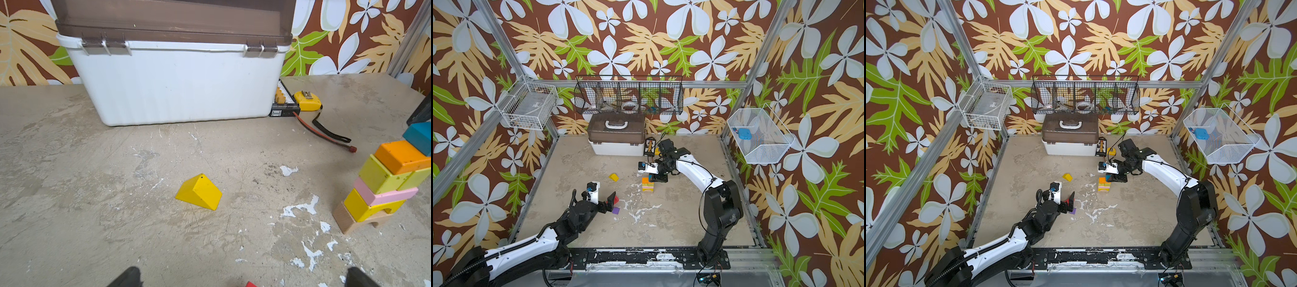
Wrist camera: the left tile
Query: Before grasping the pink slab at (383, 194), does the gripper need to go left? (Y/N)
Result: N
Query: What forward advance puts the fingertips level with the pink slab at (383, 194)?
Result: 11.8 cm
Query: What forward advance puts the fingertips level with the yellow arch at (364, 207)?
Result: 12.3 cm
Query: If the hand keeps moving straight where it points, how far until the fingertips are level with the yellow wedge at (198, 192)?
Result: 15.5 cm
Query: How far are the gripper fingertips from the white box at (171, 82)?
Result: 30.6 cm
Query: What is the projected distance from the fingertips to the plain wood arch at (354, 223) along the approach direction?
Result: 12.8 cm
Query: What's the lateral misalignment of the yellow arch at (364, 207) relative to the jaws?
Result: Right 13.9 cm
